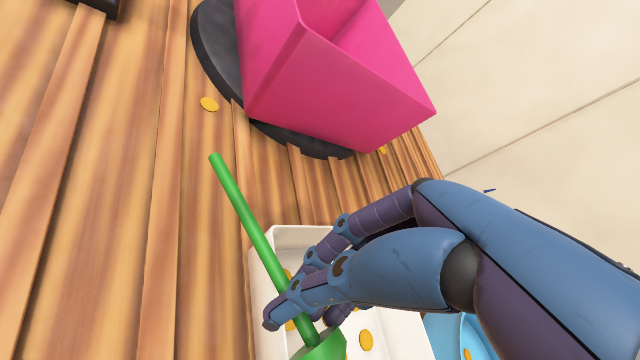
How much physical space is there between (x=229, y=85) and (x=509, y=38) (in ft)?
4.988

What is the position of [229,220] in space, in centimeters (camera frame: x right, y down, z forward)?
(-15.1, 6.8, 41.4)

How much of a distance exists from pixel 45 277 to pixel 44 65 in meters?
0.297

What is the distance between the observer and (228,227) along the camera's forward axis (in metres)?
0.407

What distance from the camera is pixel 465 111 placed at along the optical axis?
4.662 ft

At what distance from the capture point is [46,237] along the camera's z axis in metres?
0.272

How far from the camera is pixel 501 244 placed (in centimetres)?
6.9

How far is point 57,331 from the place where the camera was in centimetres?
24.7

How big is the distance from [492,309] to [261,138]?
0.532 metres

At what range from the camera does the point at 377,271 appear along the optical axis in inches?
3.69

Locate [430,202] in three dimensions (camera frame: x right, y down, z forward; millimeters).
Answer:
(47, 10, 105)

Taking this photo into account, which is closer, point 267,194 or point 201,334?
point 201,334

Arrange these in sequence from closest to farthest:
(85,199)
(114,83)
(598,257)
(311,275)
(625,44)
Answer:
(598,257) < (311,275) < (85,199) < (114,83) < (625,44)

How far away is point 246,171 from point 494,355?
31.74 inches

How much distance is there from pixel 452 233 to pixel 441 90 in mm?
1729

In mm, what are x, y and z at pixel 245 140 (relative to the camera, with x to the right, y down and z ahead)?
(-151, -80, 501)

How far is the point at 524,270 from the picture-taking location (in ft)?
0.197

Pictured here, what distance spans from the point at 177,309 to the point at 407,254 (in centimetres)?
34.2

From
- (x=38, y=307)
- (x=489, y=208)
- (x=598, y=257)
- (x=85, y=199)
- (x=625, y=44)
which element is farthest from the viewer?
(x=625, y=44)

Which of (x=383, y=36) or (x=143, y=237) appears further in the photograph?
(x=383, y=36)

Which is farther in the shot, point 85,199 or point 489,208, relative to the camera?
point 85,199

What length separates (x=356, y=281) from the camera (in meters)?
0.105

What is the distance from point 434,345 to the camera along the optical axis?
1.654 ft
